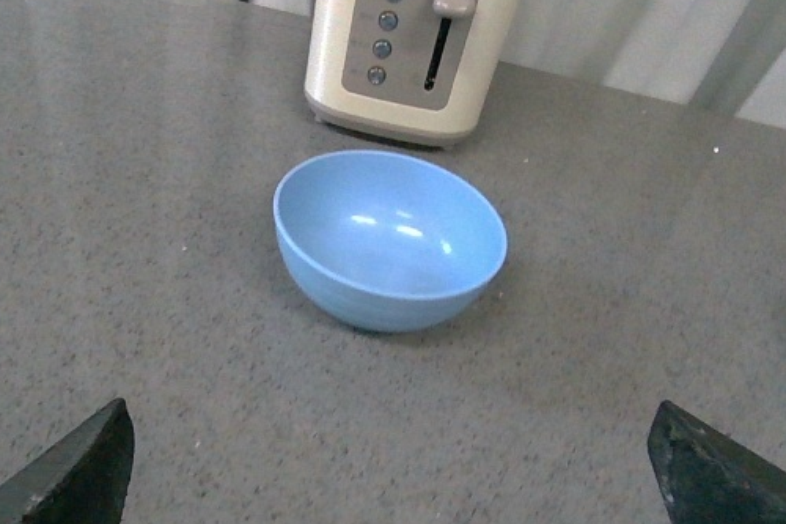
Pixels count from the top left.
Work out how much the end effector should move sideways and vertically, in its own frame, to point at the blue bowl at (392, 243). It's 36 millimetres to the right and 116 millimetres down in the gripper's frame.
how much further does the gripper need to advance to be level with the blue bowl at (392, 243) 308 millimetres or so.
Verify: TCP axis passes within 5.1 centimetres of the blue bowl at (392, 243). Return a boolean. False
